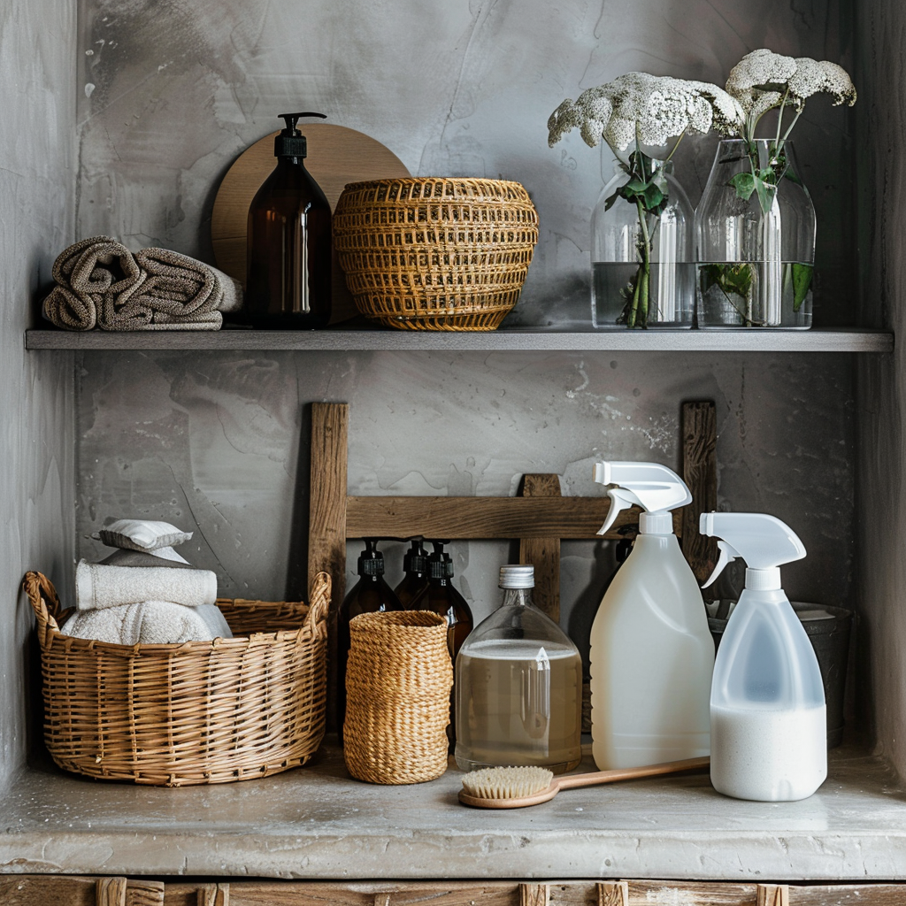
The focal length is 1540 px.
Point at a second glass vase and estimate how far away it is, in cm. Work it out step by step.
Location: (755, 241)
Edge pixels: (753, 142), (756, 327)
Span in the image = √((756 − 753)² + (327 − 142)²) = 185 px
True span ≈ 18.1 cm
Depth = focal length × true span ÷ span in the image = 1540 × 18.1 ÷ 185 = 150.7 cm
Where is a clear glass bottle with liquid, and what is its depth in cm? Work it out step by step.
Location: (518, 686)
Edge pixels: (517, 566), (520, 763)
Span in the image = √((520 − 517)² + (763 − 566)²) = 197 px
True span ≈ 19.0 cm
Depth = focal length × true span ÷ span in the image = 1540 × 19.0 ÷ 197 = 148.5 cm
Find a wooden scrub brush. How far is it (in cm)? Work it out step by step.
Location: (548, 785)
Edge pixels: (459, 794), (710, 763)
Span in the image = √((710 − 459)² + (794 − 763)²) = 253 px
True span ≈ 22.8 cm
Depth = focal length × true span ÷ span in the image = 1540 × 22.8 ÷ 253 = 138.8 cm
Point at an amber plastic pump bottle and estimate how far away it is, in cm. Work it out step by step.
Location: (288, 241)
Edge pixels: (287, 329), (294, 113)
Span in the image = √((294 − 287)² + (329 − 113)²) = 216 px
True span ≈ 21.6 cm
Depth = focal length × true span ÷ span in the image = 1540 × 21.6 ÷ 216 = 154.0 cm
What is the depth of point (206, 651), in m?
1.427
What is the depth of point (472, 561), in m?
1.669
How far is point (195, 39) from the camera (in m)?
1.646
